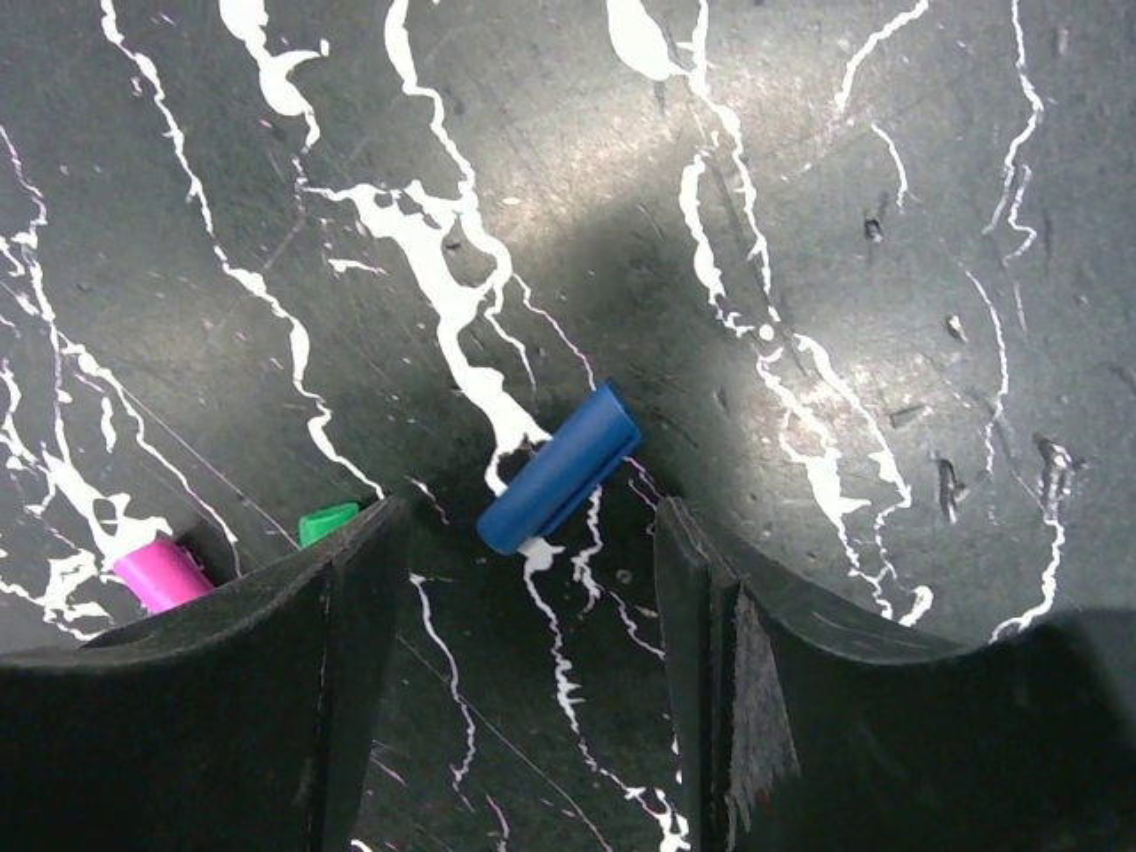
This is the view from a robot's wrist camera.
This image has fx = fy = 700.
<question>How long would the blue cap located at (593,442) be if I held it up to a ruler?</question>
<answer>Probably 4.1 cm.</answer>
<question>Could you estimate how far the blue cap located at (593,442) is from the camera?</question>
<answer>Somewhere near 13.9 cm.</answer>
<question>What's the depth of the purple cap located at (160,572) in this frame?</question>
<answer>15.2 cm from the camera.</answer>
